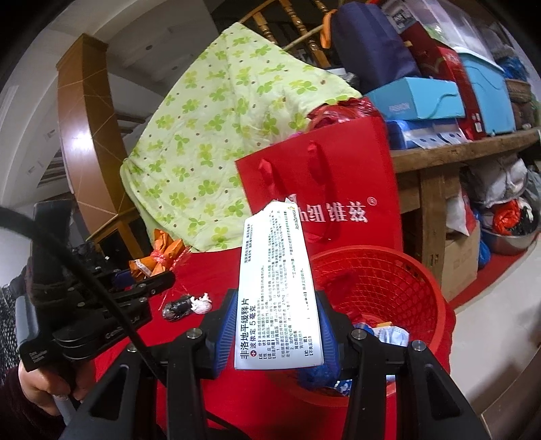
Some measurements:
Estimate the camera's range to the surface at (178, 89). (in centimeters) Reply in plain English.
In this image, the depth of the surface at (178, 89) is roughly 96.6 centimeters.
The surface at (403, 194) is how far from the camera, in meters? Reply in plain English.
The surface at (403, 194) is at a depth of 0.425 meters.
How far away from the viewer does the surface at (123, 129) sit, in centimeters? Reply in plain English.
The surface at (123, 129) is at a depth of 288.6 centimeters.
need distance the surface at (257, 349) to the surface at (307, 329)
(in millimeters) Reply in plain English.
From the surface at (257, 349) to the surface at (307, 329) it is 27 millimeters.
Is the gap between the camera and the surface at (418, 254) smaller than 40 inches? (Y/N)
Y
